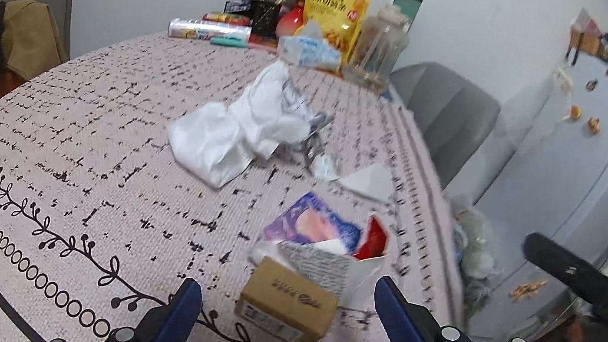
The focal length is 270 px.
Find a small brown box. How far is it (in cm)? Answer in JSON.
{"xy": [287, 309], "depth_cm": 11.7}
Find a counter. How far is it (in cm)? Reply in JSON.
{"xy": [70, 176], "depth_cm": 16.5}
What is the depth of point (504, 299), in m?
0.780
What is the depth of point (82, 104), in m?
0.234
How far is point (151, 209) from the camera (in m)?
0.172
